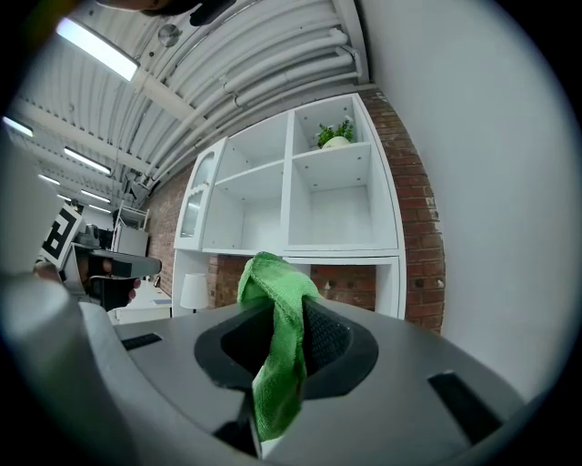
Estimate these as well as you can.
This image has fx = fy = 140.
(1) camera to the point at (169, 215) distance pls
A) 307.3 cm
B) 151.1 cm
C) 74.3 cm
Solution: B
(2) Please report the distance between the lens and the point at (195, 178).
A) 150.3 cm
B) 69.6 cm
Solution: B
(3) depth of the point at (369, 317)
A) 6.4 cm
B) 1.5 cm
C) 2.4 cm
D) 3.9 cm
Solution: A
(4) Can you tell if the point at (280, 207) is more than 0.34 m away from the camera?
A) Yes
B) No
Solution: A
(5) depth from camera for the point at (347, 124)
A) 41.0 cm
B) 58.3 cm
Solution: A
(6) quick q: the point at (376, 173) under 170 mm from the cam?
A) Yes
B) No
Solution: B
